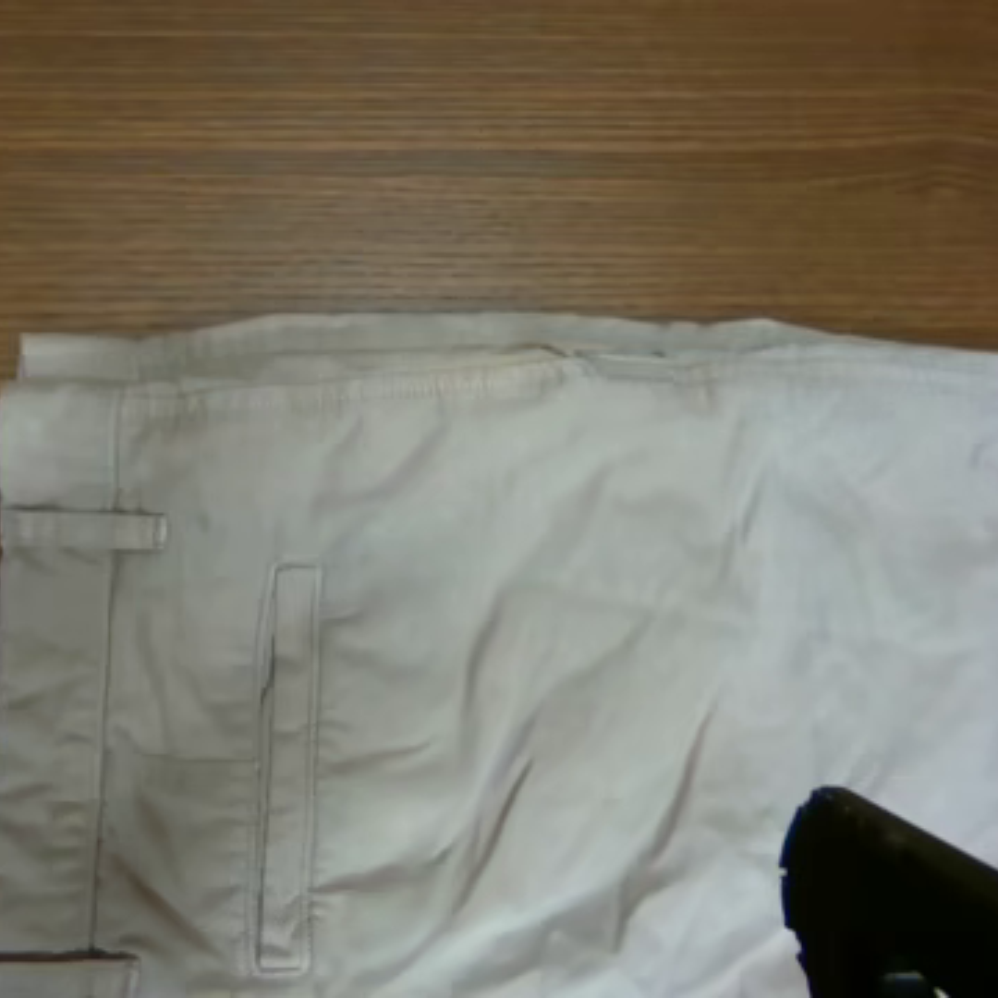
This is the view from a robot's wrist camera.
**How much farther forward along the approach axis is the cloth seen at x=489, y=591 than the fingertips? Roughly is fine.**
22 cm.

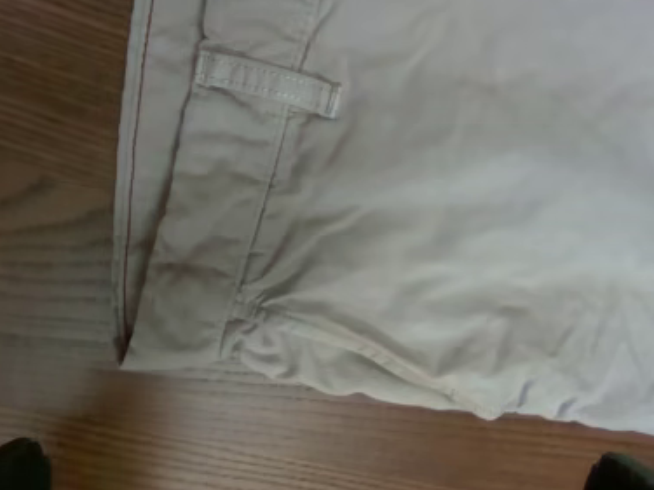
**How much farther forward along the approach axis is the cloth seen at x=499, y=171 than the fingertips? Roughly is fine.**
17 cm.

